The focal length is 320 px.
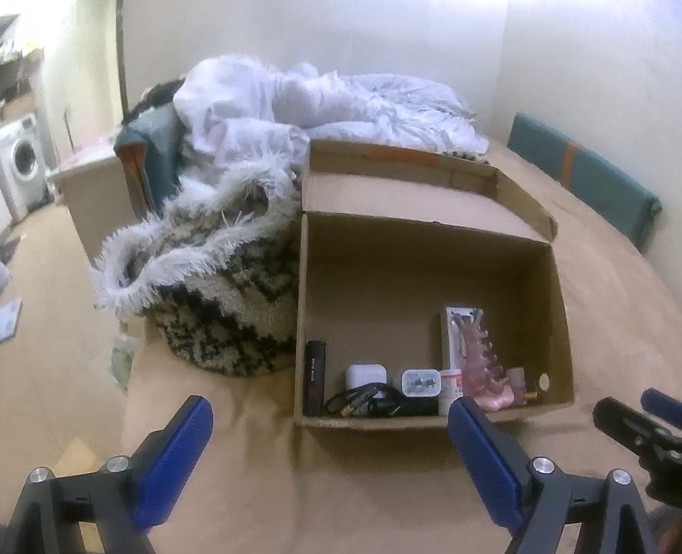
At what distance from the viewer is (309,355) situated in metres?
0.314

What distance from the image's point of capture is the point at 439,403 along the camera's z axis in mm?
286

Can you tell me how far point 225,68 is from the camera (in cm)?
58.2

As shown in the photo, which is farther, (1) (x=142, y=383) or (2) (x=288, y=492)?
(1) (x=142, y=383)

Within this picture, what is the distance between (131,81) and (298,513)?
1.891 metres

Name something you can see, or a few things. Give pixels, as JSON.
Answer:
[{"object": "white washing machine", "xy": [26, 160]}]

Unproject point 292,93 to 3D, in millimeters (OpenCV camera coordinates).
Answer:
(-131, -530, 792)

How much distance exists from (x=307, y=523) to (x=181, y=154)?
0.606 metres

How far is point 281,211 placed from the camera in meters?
0.328

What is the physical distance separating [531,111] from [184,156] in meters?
1.653

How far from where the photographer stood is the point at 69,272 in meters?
1.098

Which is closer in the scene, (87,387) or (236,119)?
(236,119)

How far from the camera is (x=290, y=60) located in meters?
1.325

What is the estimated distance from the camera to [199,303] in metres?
0.299

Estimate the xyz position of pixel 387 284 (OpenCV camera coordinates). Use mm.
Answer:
(54, 8, 361)

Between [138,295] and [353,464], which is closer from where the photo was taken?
[353,464]

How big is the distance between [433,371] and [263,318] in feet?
0.581

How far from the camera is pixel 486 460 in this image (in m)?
0.074
